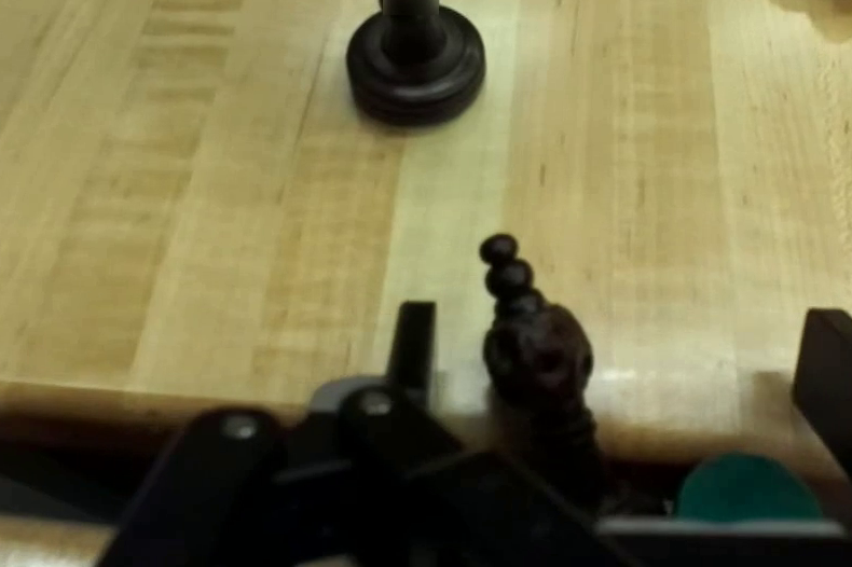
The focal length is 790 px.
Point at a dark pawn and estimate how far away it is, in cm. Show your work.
Location: (415, 72)
Edge pixels: (362, 22), (486, 70)
Size in pixels = √((486 - 362)² + (70 - 22)²) = 133 px
Actual size ≈ 3.5 cm
Depth = focal length · actual size / size in pixels = 790 · 3.5 / 133 = 20.8 cm
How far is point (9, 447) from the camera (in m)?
0.177
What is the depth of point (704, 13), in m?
0.222
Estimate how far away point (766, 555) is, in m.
0.091
